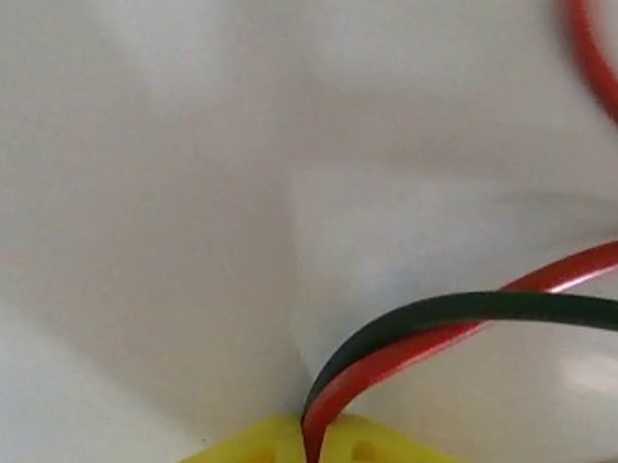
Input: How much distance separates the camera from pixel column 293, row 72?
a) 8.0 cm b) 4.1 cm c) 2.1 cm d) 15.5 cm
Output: a
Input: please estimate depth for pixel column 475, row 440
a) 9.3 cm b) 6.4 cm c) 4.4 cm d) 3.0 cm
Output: a
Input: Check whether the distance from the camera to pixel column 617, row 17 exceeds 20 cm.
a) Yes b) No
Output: b
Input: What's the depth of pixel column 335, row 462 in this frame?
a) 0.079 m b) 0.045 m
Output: a
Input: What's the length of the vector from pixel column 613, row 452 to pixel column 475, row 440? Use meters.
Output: 0.017 m
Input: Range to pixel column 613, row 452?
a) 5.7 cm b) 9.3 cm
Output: b
